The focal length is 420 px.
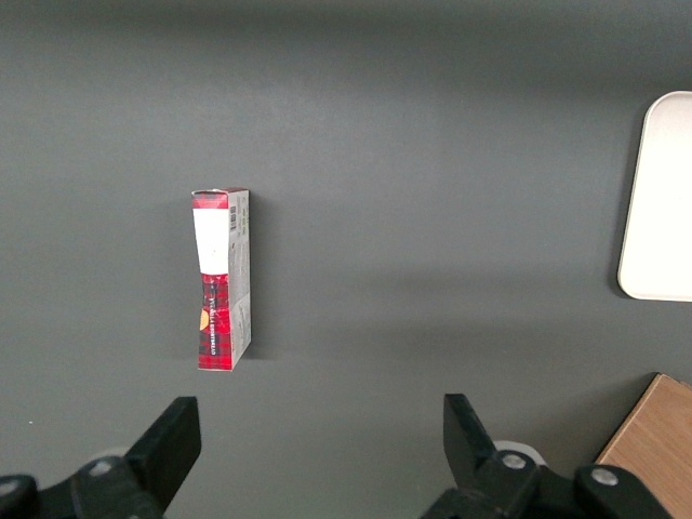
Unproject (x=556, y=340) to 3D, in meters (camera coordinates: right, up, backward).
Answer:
(0.280, -0.101, -0.563)

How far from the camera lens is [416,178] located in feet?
1.713

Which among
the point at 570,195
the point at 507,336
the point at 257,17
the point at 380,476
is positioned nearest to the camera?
the point at 257,17

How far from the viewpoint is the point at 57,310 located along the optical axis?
549mm

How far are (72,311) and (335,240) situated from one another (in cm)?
35.9

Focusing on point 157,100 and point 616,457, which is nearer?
point 157,100

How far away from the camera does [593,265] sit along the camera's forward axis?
545 mm

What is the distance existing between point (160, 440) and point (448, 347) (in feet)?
1.611

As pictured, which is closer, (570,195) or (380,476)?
(570,195)

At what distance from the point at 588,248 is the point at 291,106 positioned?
41.8 cm

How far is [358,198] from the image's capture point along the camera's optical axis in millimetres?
527

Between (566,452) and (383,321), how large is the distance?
1.099 feet

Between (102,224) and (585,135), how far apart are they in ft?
2.014

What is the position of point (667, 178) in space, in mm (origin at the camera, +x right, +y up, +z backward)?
(398, 108, -520)

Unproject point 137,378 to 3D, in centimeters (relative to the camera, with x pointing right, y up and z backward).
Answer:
(-28.8, -15.5, -56.9)

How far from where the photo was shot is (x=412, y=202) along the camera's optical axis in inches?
20.79

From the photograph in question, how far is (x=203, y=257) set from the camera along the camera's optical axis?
1.440ft

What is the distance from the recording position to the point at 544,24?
1.602 ft

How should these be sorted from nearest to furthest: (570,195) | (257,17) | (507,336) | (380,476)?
(257,17) → (570,195) → (507,336) → (380,476)

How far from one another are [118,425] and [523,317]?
0.577m

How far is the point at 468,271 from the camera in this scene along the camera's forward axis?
545 mm

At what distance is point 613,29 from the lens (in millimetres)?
490

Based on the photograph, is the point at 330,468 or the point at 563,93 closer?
the point at 563,93
